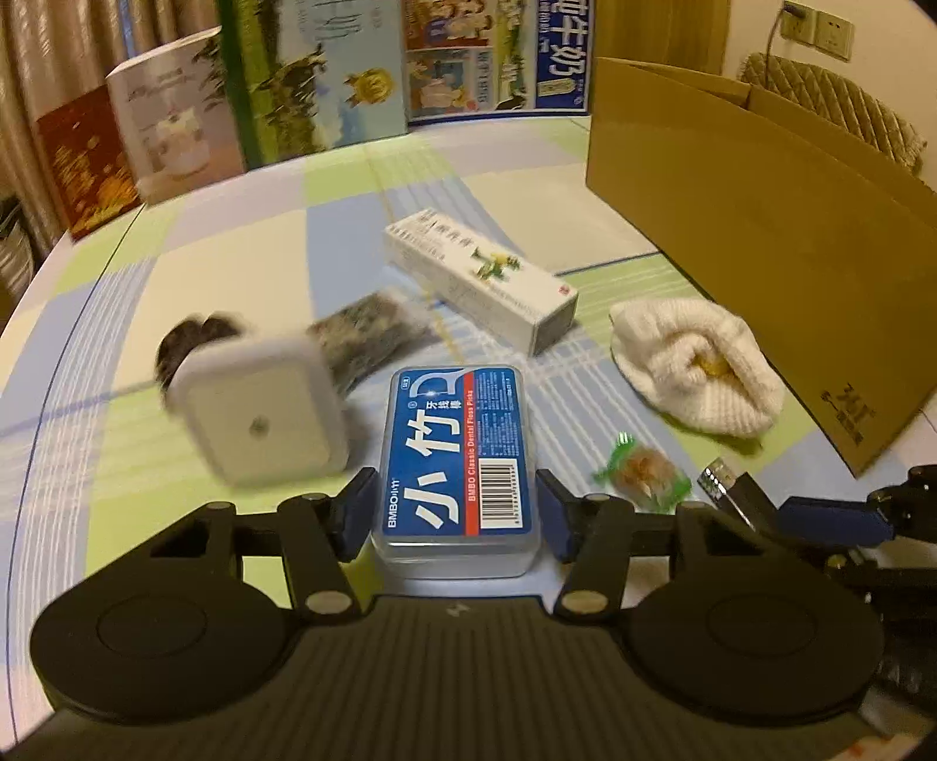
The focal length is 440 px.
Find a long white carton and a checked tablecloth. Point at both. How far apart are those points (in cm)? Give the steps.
Long white carton: pixel (481, 281), depth ≈ 23.0 cm
Checked tablecloth: pixel (233, 246), depth ≈ 31.6 cm
Gap across the image ≈ 20.4 cm
Depth gap = 31.6 - 23.0 = 8.6 cm
Total distance = √(gap across the image² + depth gap²) = √(20.4² + 8.6²) = 22.1 cm
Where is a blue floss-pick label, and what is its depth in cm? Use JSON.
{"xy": [457, 444], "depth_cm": 14.5}
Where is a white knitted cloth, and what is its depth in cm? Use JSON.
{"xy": [696, 374], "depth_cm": 17.3}
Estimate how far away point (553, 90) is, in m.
0.518
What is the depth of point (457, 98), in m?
0.497
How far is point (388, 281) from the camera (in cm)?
27.4
